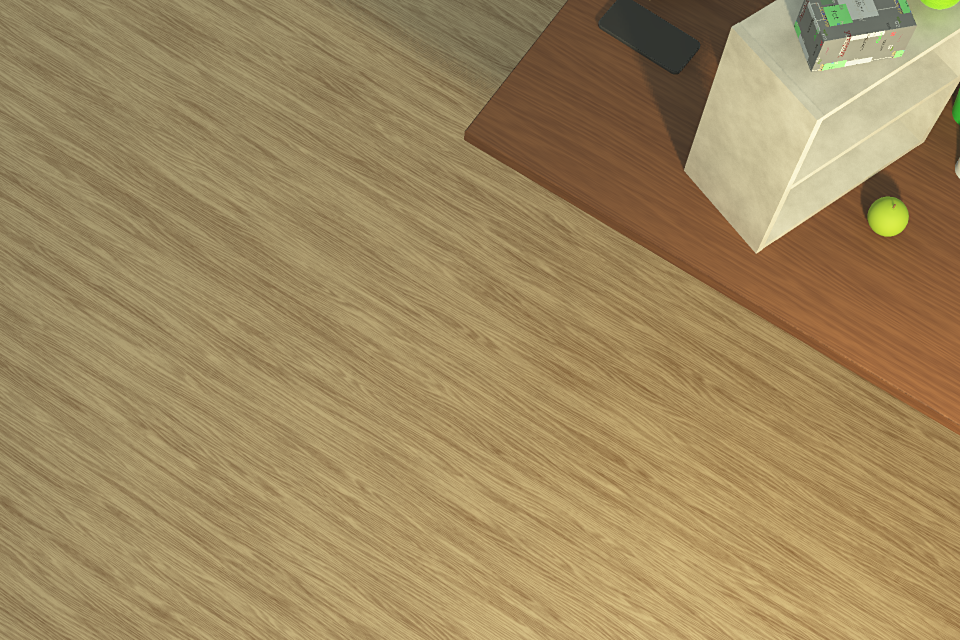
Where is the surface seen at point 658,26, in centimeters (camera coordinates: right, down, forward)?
(28.7, -47.2, 254.3)

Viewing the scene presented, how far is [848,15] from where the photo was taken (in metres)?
2.028

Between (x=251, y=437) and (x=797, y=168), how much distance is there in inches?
50.84

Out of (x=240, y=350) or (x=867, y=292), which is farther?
(x=240, y=350)

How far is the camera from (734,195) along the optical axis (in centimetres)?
234.8

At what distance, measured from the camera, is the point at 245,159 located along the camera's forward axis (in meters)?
3.264

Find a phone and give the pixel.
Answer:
(649, 35)

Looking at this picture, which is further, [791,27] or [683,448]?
[683,448]

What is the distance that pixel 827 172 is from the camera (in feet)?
8.008

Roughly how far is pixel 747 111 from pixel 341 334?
117.3 centimetres

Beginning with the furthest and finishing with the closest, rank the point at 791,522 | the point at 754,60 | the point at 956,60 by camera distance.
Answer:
the point at 791,522, the point at 956,60, the point at 754,60

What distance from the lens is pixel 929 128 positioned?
2440mm

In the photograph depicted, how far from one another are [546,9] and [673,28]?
0.950 m

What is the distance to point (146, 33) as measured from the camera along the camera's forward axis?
3379 millimetres

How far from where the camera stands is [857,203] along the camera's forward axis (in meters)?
2.435

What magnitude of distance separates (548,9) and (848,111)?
4.266 feet

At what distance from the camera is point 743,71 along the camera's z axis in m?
2.133

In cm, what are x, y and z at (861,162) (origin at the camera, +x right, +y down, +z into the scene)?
(59.1, -24.4, 245.1)
